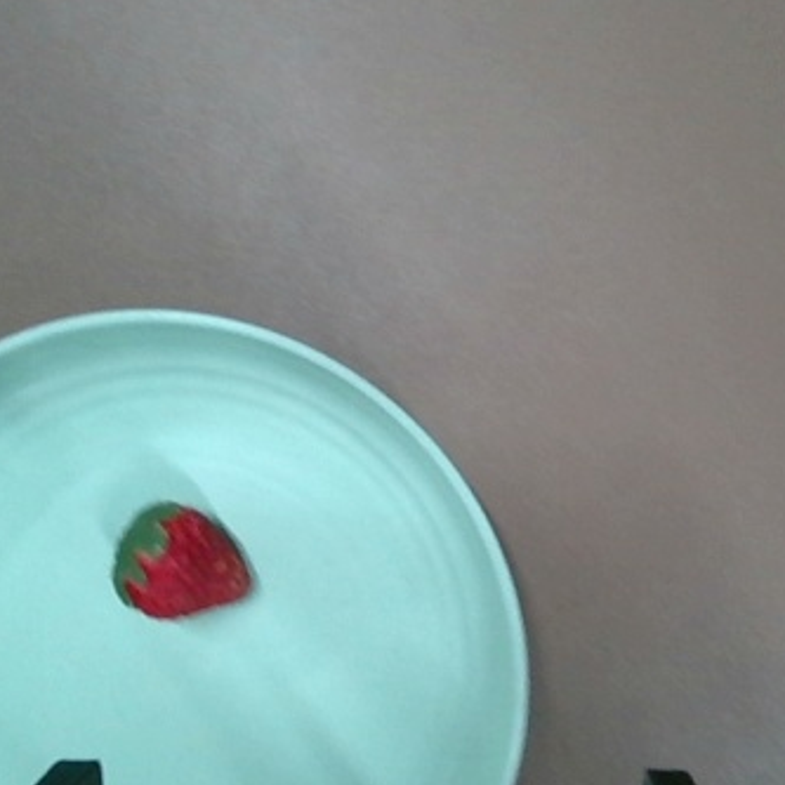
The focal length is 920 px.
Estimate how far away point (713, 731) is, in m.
0.271
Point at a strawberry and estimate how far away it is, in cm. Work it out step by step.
Position in the image: (180, 562)
Opposite edges: (113, 579), (234, 542)
Apparent size = √((234 - 113)² + (579 - 542)²) = 127 px
Physical size ≈ 3.3 cm
Depth = focal length · physical size / apparent size = 920 · 3.3 / 127 = 23.9 cm
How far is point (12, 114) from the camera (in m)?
0.261
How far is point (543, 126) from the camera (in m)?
0.258
